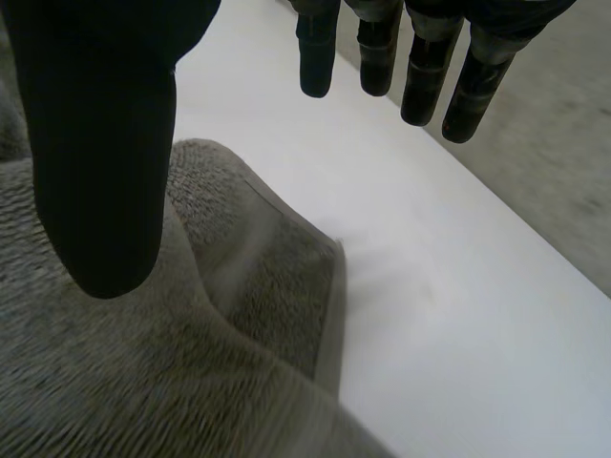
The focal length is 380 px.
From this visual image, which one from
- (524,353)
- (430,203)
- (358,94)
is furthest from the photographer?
(358,94)

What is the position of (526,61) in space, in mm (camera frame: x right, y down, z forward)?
(322, -236, 534)

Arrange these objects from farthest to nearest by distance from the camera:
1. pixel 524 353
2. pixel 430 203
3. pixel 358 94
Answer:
pixel 358 94 > pixel 430 203 > pixel 524 353

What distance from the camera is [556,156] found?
52.4 cm

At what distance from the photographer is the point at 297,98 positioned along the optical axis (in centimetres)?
46.9

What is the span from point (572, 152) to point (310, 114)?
36.6 cm

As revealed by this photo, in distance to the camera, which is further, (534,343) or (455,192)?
(455,192)

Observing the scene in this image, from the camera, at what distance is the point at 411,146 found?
1.800 feet

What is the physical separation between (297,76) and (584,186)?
0.422 meters

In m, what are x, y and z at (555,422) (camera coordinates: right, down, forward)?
(0.186, 0.145, 0.274)

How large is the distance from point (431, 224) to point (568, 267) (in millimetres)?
257

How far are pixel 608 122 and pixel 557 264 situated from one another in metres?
0.193

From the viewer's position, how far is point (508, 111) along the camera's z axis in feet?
1.837

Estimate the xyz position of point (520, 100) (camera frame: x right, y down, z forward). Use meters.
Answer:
(0.320, -0.183, 0.546)

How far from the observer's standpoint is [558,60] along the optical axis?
50.7cm

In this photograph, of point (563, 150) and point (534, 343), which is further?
point (563, 150)

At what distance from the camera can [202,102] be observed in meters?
0.364

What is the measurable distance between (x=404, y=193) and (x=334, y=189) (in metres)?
0.104

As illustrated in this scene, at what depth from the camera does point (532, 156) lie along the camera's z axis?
0.545 metres

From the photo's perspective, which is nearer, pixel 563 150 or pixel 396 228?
pixel 396 228

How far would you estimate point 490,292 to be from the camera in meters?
0.363

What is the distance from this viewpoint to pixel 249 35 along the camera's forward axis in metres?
0.565

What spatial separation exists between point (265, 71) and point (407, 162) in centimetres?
21.9
